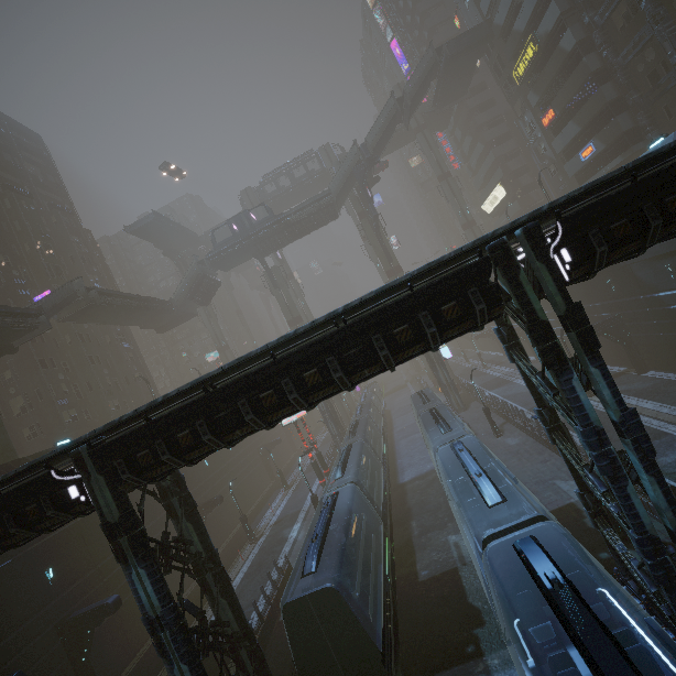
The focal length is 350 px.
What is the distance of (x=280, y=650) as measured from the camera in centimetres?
1639

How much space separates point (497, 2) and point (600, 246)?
46819 mm

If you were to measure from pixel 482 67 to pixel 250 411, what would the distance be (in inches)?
2759

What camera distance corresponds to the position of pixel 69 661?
18574 mm

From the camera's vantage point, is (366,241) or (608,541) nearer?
(608,541)

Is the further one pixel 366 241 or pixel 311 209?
pixel 366 241

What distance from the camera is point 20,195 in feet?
144

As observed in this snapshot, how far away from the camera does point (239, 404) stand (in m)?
9.54

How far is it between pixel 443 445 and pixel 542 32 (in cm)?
4115

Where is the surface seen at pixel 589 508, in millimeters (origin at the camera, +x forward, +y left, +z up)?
(11250, -8177, -5524)

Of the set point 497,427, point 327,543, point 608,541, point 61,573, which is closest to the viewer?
point 608,541

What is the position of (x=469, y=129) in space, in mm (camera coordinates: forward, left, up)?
(59791, -22398, 35405)

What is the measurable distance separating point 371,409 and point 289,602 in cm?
2917

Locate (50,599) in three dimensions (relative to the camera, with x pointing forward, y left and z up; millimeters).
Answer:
(19283, 15633, -14223)

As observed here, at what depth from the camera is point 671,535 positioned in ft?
29.0

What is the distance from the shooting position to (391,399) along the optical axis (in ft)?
240

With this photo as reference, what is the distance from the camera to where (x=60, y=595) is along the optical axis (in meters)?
19.9

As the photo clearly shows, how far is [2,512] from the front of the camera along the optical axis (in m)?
10.8

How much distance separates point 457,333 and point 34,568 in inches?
1000

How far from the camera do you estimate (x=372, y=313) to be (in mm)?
8969

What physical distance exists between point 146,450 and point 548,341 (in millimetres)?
11317

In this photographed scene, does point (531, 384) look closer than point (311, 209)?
Yes

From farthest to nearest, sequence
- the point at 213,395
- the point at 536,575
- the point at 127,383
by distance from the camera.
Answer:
1. the point at 127,383
2. the point at 213,395
3. the point at 536,575
